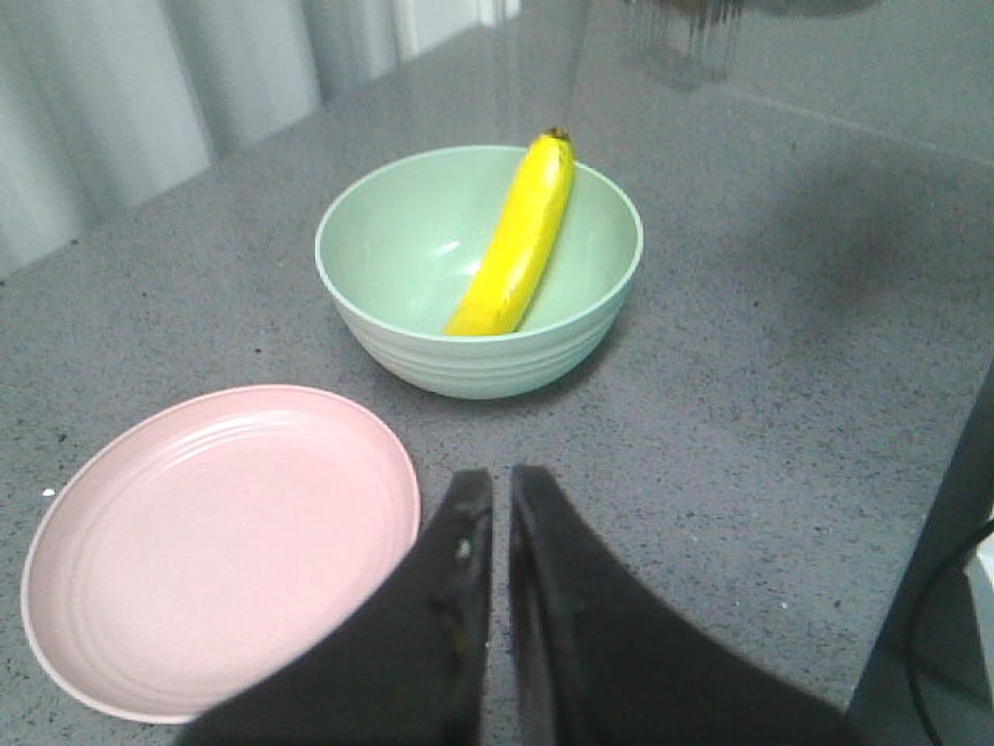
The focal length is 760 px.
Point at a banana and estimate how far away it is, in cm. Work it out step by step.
Position in the image: (505, 280)
Edges: (495, 228), (550, 253)
Size in the image = √((550 - 495)² + (253 - 228)²) = 60 px
Physical size ≈ 3.9 cm
Distance = focal length · physical size / size in the image = 760 · 3.9 / 60 = 49.4 cm
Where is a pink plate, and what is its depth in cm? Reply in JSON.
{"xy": [239, 521], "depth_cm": 41.9}
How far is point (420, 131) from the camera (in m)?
0.75
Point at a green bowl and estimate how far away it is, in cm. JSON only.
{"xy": [401, 240], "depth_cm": 52.8}
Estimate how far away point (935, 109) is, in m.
0.74
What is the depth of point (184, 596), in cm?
38.8
